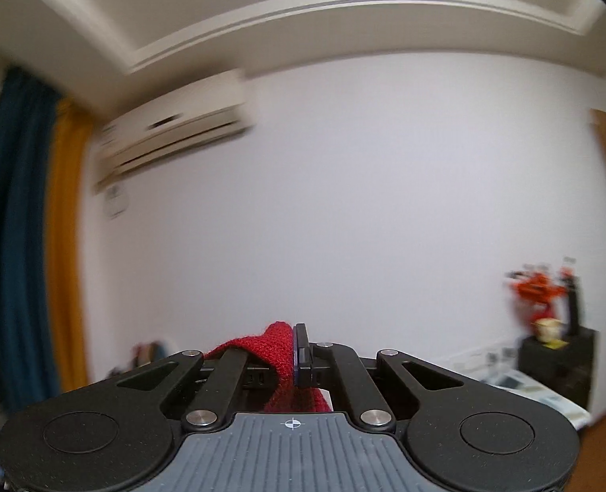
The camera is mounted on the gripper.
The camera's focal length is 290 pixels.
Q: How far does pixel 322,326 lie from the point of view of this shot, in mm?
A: 1242 millimeters
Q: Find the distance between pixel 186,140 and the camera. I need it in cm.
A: 136.9 centimeters
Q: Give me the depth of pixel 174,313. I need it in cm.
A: 131.7 centimeters
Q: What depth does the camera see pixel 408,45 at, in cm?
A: 128.8 centimeters
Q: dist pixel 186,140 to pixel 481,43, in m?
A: 1.758 meters
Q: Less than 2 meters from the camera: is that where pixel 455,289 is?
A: Yes
